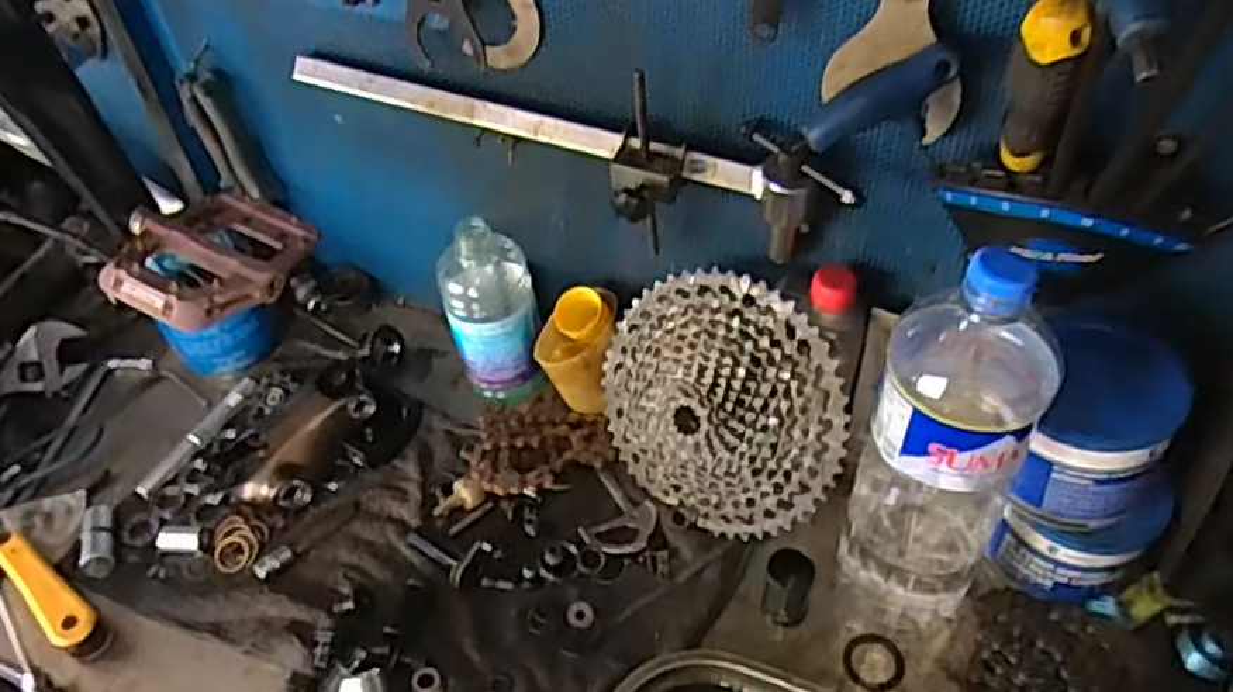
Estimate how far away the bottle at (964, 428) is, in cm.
56.3
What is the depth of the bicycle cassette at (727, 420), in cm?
66.6
